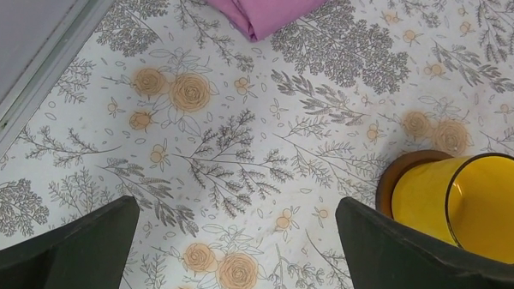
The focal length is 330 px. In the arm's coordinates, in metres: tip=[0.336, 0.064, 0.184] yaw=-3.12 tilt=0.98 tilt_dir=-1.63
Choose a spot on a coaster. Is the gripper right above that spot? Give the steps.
Coaster: at (409, 161)
Where the gripper would land: (217, 200)
Error right in the picture ~ 0.192 m
Error up in the picture ~ 0.038 m
Picture right, in the arm's axes = (cos(yaw), sin(yaw)) = (cos(-3.12), sin(-3.12)) = (-1.000, -0.022)
Picture up, in the arm's axes = (-sin(yaw), cos(yaw)) = (0.022, -1.000)
Move = error right * picture right + error up * picture up = 0.192 * (-1.000, -0.022) + 0.038 * (0.022, -1.000) = (-0.191, -0.042) m
Target = tip + move = (0.336, 0.064) + (-0.191, -0.042) = (0.145, 0.022) m
Length of the move = sqrt((-0.191)**2 + (-0.042)**2) = 0.196 m
Lined up (within 0.02 m)? 0.196 >= 0.02, so no
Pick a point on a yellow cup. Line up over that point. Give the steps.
Yellow cup: at (458, 201)
Where the gripper would land: (217, 200)
Error right in the picture ~ 0.243 m
Error up in the picture ~ -0.001 m
Picture right, in the arm's axes = (cos(yaw), sin(yaw)) = (cos(-3.12), sin(-3.12)) = (-1.000, -0.022)
Picture up, in the arm's axes = (-sin(yaw), cos(yaw)) = (0.022, -1.000)
Move = error right * picture right + error up * picture up = 0.243 * (-1.000, -0.022) + (-0.001) * (0.022, -1.000) = (-0.243, -0.004) m
Target = tip + move = (0.336, 0.064) + (-0.243, -0.004) = (0.093, 0.060) m
Length of the move = sqrt((-0.243)**2 + (-0.004)**2) = 0.243 m
Lined up already (within 0.02 m)? 0.243 >= 0.02, so no
